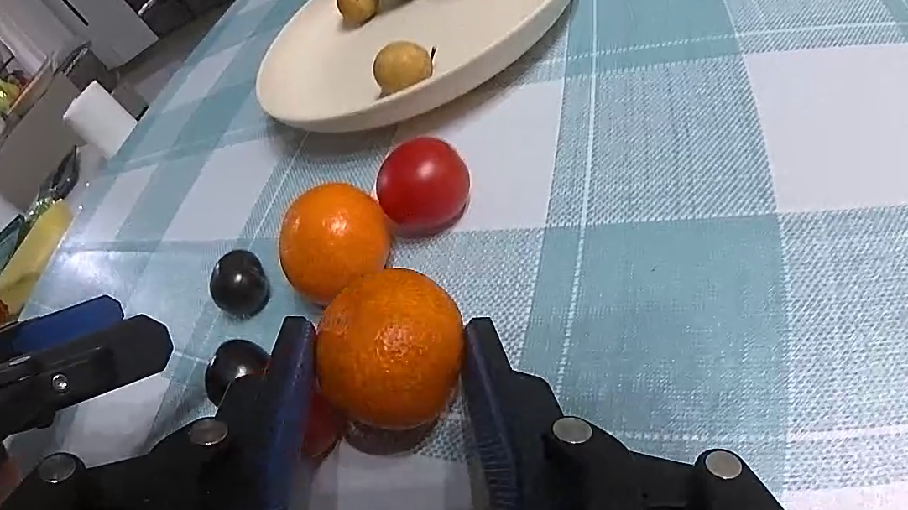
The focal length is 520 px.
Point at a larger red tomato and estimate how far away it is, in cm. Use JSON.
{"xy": [422, 184], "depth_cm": 16.6}
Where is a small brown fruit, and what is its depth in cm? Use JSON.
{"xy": [357, 0], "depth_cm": 30.2}
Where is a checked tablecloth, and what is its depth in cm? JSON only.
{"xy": [783, 149], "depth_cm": 12.5}
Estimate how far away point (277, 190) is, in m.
0.253
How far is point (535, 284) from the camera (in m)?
0.147
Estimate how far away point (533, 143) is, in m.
0.183
